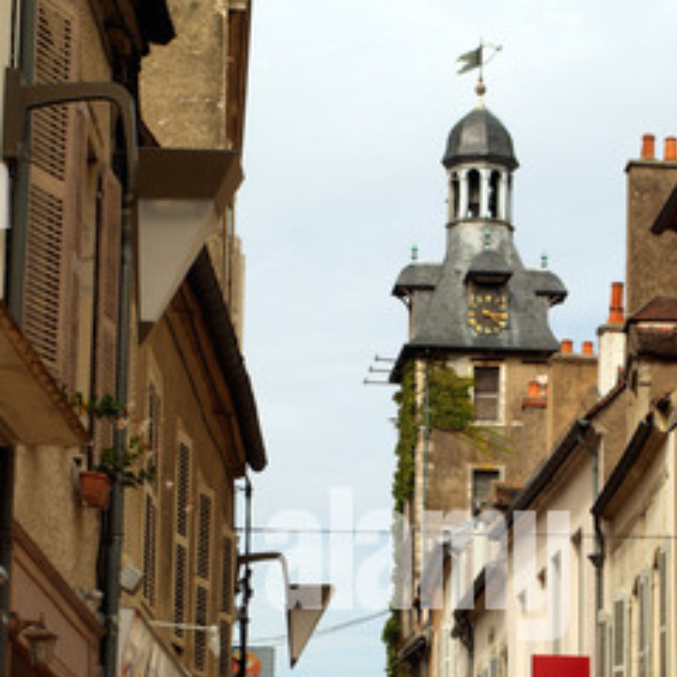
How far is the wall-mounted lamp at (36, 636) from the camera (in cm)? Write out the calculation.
Opposite edges: (40, 618), (40, 665)
Real size ≈ 24.4 cm
Size in the image = 665 - 618 = 47 px
Focal length ≈ 2260 px
Depth = focal length × real size / size in the image = 2260 × 24.4 / 47 = 1173.3 cm
